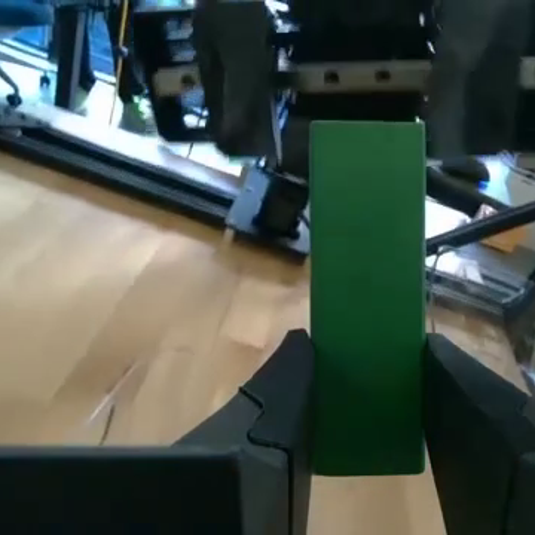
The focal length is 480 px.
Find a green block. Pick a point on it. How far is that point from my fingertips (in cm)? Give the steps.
Where the fingertips would meet: pixel (373, 356), depth ≈ 11.0 cm
Green block: pixel (369, 155), depth ≈ 9.7 cm
Forward = object depth - fingertip depth = 9.7 - 11.0 = -1.3 cm
Right of the fingertips ≈ -0.2 cm
Down from the fingertips ≈ -4.3 cm
Total distance = √(forward² + right² + down²) = √((-1.3)² + (-0.2)² + (-4.3)²) = 4.5 cm
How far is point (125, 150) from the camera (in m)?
0.665
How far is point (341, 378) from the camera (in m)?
0.097
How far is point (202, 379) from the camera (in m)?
0.420
